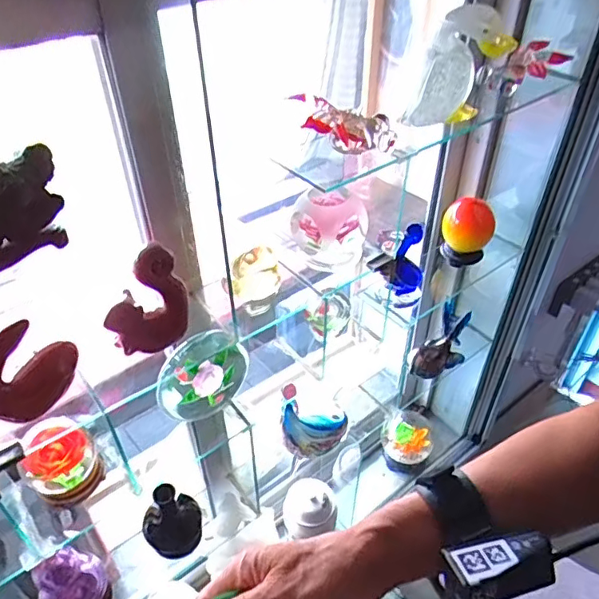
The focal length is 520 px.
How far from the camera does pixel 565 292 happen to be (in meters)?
1.16

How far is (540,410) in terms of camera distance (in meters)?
1.50

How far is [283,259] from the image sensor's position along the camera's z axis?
3.119ft

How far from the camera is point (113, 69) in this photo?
0.43 meters

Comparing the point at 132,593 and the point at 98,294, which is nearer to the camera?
the point at 98,294

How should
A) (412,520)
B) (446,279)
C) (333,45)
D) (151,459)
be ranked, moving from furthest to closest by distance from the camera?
(333,45)
(151,459)
(446,279)
(412,520)

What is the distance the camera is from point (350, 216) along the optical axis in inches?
23.36

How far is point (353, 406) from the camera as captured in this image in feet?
4.30

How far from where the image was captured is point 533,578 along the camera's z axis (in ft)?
1.06

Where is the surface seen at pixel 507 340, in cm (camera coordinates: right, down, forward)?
(46.3, 9.1, 116.4)

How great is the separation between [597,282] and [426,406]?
1.558ft

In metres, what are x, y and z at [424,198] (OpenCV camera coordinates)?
(0.242, -0.196, 1.015)

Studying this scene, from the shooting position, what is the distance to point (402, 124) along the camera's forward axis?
23.69 inches

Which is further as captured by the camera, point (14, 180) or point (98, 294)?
point (98, 294)

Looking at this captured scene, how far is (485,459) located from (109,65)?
0.43 m

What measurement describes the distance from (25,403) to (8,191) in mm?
180

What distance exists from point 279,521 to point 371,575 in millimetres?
728

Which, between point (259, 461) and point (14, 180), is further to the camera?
point (259, 461)

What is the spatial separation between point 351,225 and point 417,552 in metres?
0.36

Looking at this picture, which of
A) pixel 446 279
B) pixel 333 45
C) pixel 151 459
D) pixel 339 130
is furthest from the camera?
pixel 333 45

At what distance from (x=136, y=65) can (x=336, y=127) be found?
0.19 m

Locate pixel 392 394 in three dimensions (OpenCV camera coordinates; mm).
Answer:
(229, 235, 1287)

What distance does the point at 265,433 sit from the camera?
48.31 inches
